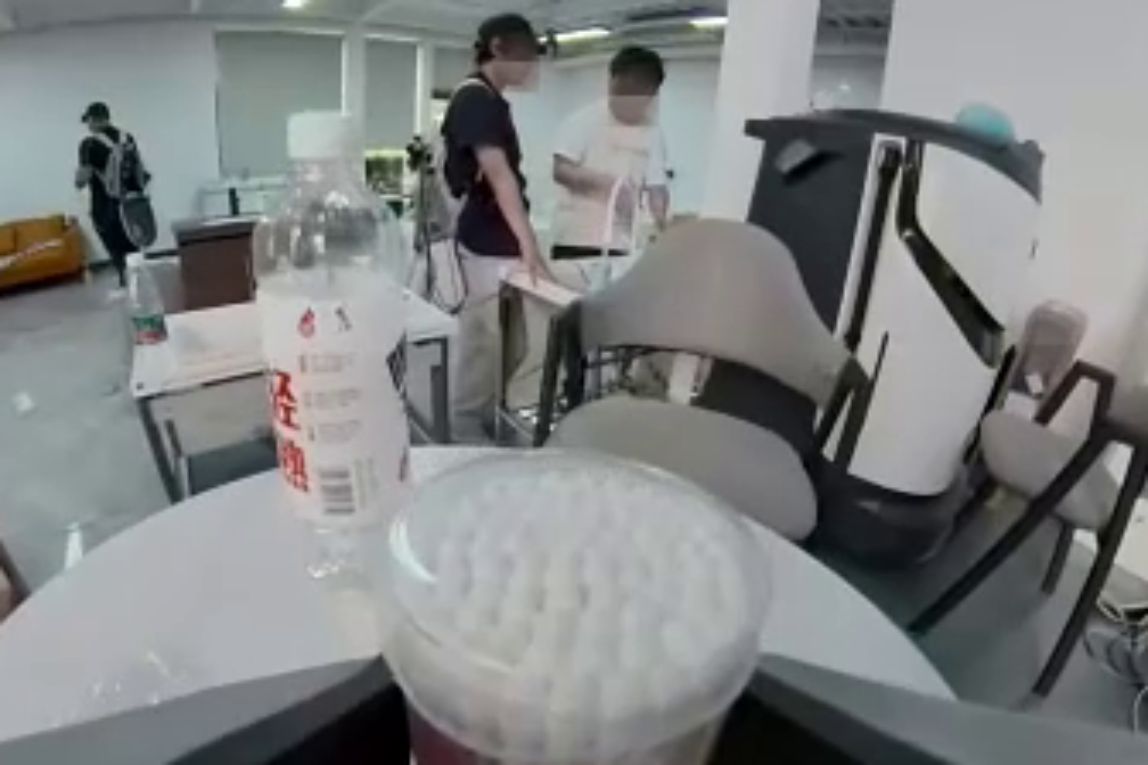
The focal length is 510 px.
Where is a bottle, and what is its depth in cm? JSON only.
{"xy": [329, 240], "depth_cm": 18.3}
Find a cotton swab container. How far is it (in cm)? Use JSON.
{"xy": [572, 609], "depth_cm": 7.8}
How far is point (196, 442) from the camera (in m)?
1.252
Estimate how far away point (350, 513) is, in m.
0.225
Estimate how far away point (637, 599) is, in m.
0.081
